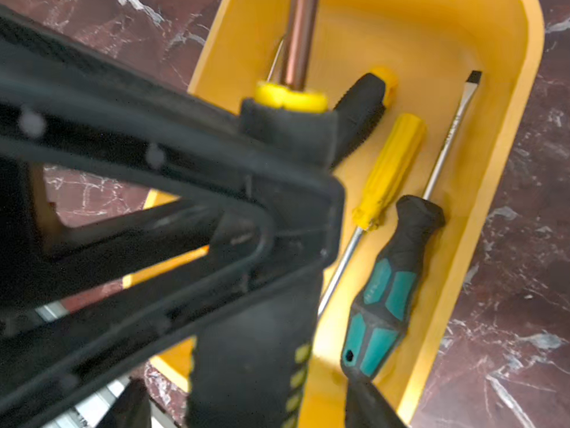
[request] If the camera pans left, does the yellow-capped screwdriver near (407, 137) leave the frame later or earlier than whatever is at the centre right now?
[reply] Earlier.
[request] To keep clear of the yellow-capped screwdriver near (407, 137), should the operator jog the gripper to the right or left, as seen in the camera image?
[reply] Left.
